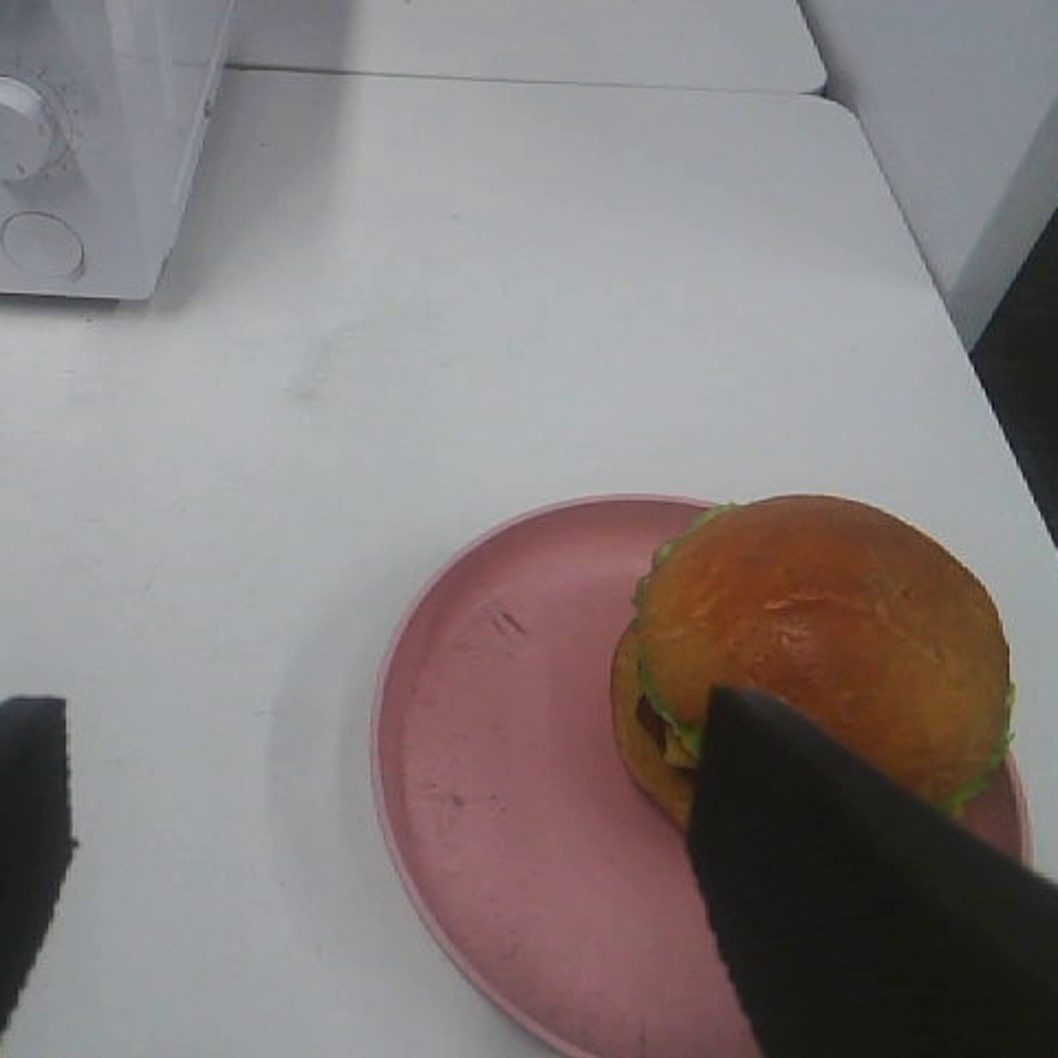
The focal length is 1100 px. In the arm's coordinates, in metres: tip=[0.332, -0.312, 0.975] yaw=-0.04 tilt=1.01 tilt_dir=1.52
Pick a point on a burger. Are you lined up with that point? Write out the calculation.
Burger: pixel (814, 653)
Spot straight below the gripper: below the image
Offset right in the image: about 0.117 m
Offset up in the image: about 0.088 m
Image right, in the arm's axes = (cos(yaw), sin(yaw)) = (cos(-0.04), sin(-0.04)) = (0.999, -0.040)
Image up, in the arm's axes = (-sin(yaw), cos(yaw)) = (0.040, 0.999)
Move = offset right * image right + offset up * image up = 0.117 * (0.999, -0.040) + 0.088 * (0.040, 0.999) = (0.120, 0.083) m
Goal = tip + move = (0.332, -0.312) + (0.120, 0.083) = (0.452, -0.229) m
Length of the move = sqrt(0.120^2 + 0.083^2) = 0.146 m
Lined up (within 0.02 m)? 0.146 >= 0.02, so no
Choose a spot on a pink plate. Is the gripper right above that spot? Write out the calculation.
Pink plate: pixel (497, 750)
Spot straight below the gripper: below the image
Offset right in the image: about 0.050 m
Offset up in the image: about 0.107 m
Image right, in the arm's axes = (cos(yaw), sin(yaw)) = (cos(-0.04), sin(-0.04)) = (0.999, -0.040)
Image up, in the arm's axes = (-sin(yaw), cos(yaw)) = (0.040, 0.999)
Move = offset right * image right + offset up * image up = 0.050 * (0.999, -0.040) + 0.107 * (0.040, 0.999) = (0.054, 0.105) m
Goal = tip + move = (0.332, -0.312) + (0.054, 0.105) = (0.386, -0.207) m
Length of the move = sqrt(0.054^2 + 0.105^2) = 0.118 m
Lined up (within 0.02 m)? 0.118 >= 0.02, so no
